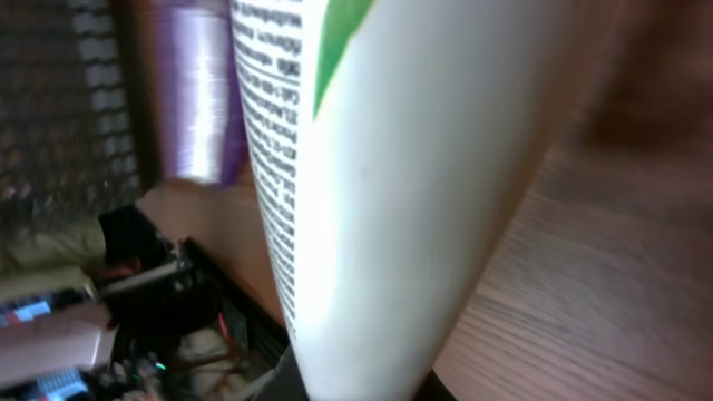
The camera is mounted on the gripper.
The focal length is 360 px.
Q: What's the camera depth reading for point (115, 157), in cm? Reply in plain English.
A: Depth: 57.9 cm.
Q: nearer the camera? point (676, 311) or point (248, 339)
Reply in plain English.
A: Point (676, 311) is the nearer one.
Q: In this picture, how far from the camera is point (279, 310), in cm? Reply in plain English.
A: About 44.7 cm.
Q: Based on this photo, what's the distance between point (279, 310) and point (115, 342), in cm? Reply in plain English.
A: The distance is about 20.7 cm.
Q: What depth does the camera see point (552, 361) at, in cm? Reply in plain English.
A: 20.7 cm or so.
